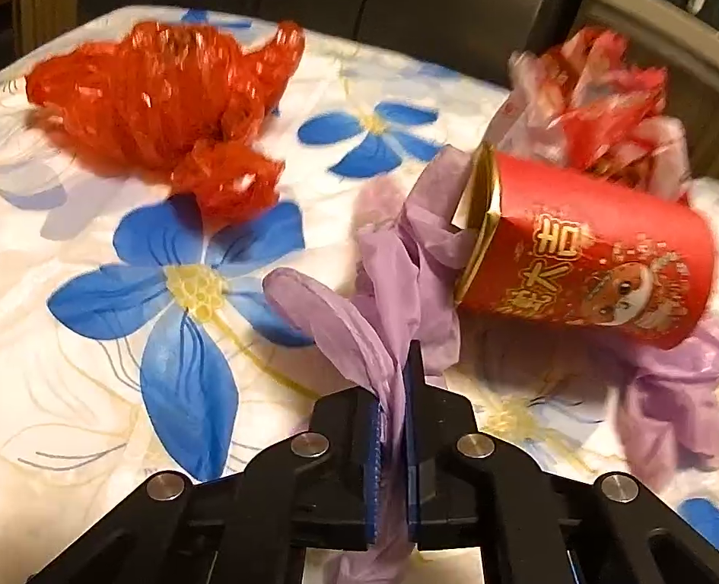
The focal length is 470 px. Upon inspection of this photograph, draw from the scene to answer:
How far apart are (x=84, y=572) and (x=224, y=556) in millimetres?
24

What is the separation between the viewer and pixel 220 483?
8.0 centimetres

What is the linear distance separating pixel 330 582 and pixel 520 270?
93mm

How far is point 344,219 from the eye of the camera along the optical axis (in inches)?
7.66

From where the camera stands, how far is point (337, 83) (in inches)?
11.72

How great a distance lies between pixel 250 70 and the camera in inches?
7.25

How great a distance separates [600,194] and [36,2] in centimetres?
103.1

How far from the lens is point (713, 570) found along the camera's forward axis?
44 millimetres

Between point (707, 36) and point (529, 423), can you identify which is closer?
point (529, 423)

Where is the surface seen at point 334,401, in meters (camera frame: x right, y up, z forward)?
(-0.006, -0.024, 0.100)

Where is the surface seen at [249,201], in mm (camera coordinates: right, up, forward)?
(-39, 31, 158)

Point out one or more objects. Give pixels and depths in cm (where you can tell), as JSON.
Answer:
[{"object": "red mesh bag", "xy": [156, 101]}, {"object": "red paper cup", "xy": [590, 257], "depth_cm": 11.4}, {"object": "crumpled purple plastic bag", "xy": [392, 284], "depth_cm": 12.1}]

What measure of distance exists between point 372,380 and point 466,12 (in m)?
0.815

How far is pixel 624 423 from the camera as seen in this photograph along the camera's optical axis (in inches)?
6.03

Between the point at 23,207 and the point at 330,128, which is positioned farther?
the point at 330,128

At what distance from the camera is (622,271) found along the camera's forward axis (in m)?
0.114

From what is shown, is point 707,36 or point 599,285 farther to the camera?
point 707,36

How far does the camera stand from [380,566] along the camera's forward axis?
0.332ft
